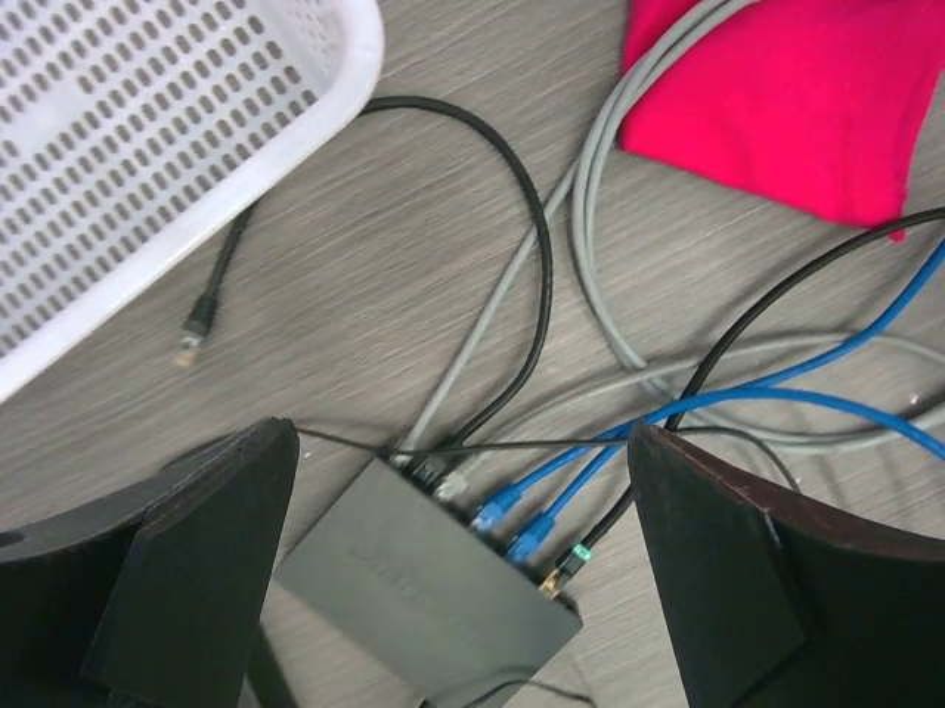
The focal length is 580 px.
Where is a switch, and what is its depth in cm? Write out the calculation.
Position in the image: (421, 581)
Edges: (328, 510), (526, 683)
Apparent size = sqrt((526 - 328)^2 + (683 - 510)^2) = 263 px
True size ≈ 15.8 cm
Depth = focal length * true size / apparent size = 580 * 15.8 / 263 = 34.8 cm
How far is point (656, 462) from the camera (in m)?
0.128
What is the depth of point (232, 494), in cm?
10.8
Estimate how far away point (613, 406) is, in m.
0.343
